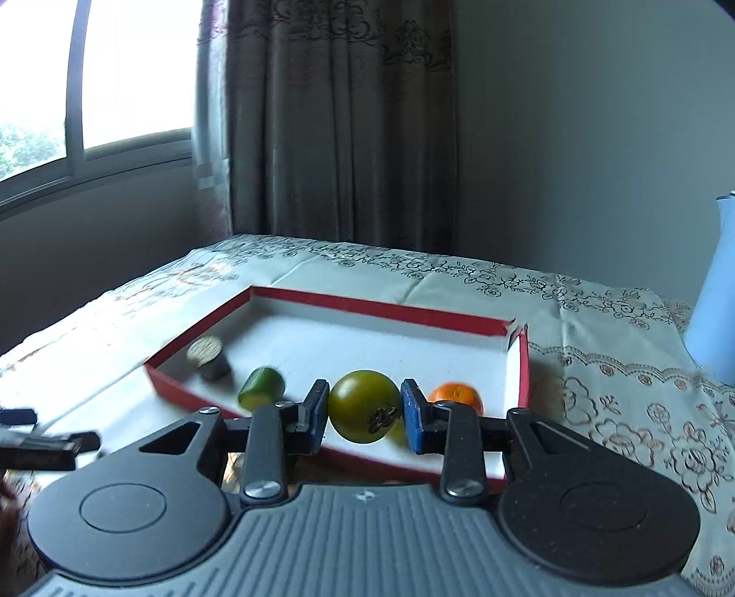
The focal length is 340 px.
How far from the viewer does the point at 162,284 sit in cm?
52.1

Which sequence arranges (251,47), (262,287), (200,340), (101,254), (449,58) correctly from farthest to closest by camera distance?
(449,58), (101,254), (251,47), (262,287), (200,340)

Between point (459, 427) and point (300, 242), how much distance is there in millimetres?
647

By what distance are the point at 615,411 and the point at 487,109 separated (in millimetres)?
1114

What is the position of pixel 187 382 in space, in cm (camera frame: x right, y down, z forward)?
(-17.1, 7.4, 29.6)

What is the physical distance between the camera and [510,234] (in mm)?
1112

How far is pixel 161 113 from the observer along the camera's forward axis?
2.398ft

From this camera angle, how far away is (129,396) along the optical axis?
10.80 inches

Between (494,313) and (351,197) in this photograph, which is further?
(351,197)

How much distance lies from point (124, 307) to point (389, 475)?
1.563ft

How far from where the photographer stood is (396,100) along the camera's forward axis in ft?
3.31

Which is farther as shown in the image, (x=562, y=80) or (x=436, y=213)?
(x=436, y=213)

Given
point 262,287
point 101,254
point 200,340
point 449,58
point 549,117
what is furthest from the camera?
point 449,58

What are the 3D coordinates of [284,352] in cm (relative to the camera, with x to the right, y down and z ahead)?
(-8.1, 4.8, 34.4)

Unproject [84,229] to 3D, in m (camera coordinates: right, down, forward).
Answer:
(-0.757, -0.207, 0.687)

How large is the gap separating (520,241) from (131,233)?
1.22 m

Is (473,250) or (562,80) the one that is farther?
(473,250)

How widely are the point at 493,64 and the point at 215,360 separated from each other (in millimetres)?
1233

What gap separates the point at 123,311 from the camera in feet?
1.42

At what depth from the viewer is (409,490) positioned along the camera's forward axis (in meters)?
0.06

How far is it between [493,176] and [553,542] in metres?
1.24

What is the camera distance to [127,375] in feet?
1.00

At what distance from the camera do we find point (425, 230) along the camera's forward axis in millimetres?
1254
